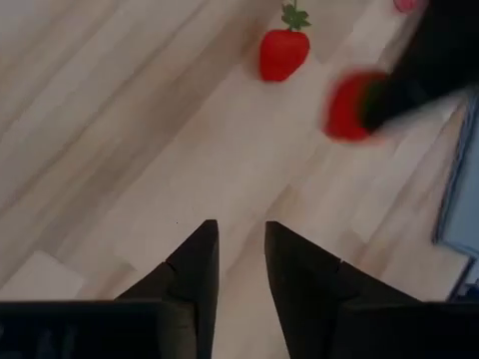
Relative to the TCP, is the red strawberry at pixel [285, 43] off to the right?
yes
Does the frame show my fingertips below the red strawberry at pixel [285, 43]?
yes
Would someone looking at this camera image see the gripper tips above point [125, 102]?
no
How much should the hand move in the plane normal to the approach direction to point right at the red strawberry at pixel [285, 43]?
1.9 in right, then 2.8 in up
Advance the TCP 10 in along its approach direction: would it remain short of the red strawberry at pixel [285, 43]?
no
